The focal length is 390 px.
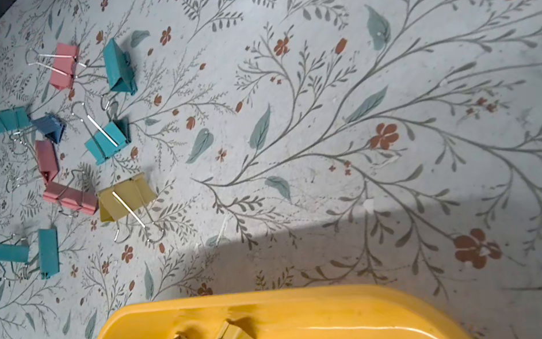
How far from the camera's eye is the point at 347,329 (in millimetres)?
223

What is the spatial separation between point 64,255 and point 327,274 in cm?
32.3

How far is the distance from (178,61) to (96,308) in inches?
9.42

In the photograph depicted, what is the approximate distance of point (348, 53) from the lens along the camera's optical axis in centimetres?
27.4

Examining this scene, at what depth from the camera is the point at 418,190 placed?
22.7cm

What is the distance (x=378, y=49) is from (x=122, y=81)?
249 millimetres

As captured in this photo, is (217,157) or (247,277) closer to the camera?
(247,277)

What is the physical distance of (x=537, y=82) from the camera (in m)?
0.212

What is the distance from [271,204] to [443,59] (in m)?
0.129

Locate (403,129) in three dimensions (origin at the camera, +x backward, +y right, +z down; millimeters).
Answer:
(-241, 74, -20)

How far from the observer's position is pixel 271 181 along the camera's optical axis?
0.925 ft

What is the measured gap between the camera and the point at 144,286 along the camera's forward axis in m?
0.329

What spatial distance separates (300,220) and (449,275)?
0.302 ft

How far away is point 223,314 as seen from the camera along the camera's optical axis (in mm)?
243

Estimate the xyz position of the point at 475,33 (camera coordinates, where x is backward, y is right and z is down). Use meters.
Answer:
(-0.234, 0.107, -0.066)

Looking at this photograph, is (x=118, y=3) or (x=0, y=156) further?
(x=0, y=156)

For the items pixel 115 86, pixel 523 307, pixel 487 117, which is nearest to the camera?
pixel 523 307

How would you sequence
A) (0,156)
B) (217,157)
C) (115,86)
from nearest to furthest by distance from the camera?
(217,157) → (115,86) → (0,156)

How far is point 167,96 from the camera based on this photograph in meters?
0.371

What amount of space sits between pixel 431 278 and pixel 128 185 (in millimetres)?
241

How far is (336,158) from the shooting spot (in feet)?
0.849

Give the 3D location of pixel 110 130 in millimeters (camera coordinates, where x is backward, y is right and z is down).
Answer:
(-380, -163, -36)
